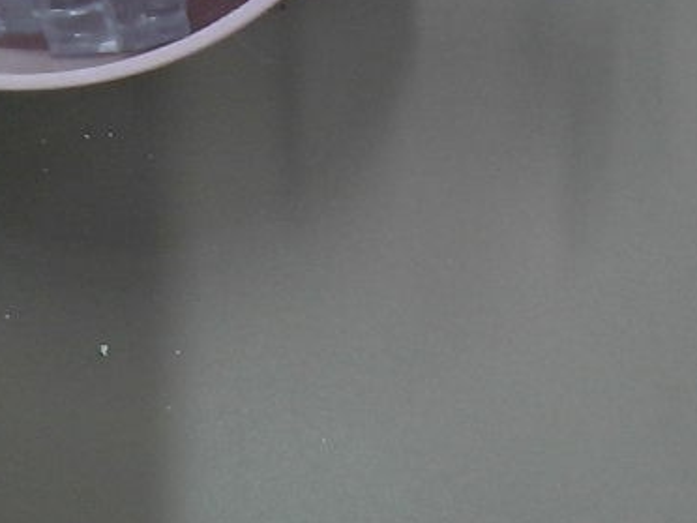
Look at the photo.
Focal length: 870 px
> How much distance separates the camera from the spot at pixel [257, 60]? Give it in millimeters.
303
> Quick one: depth of the spot at pixel [602, 336]? Give it in millimeters.
311
> how about the spot at pixel [57, 327], is it farther than 200 millimetres from the camera
Return a boolean.
True
> What depth would a depth sensor at the camera report for the spot at pixel [476, 499]? Give it in millimeters.
316
> From where this photo was taken, how far away is the spot at pixel [523, 192]? Give it in millimeters.
307
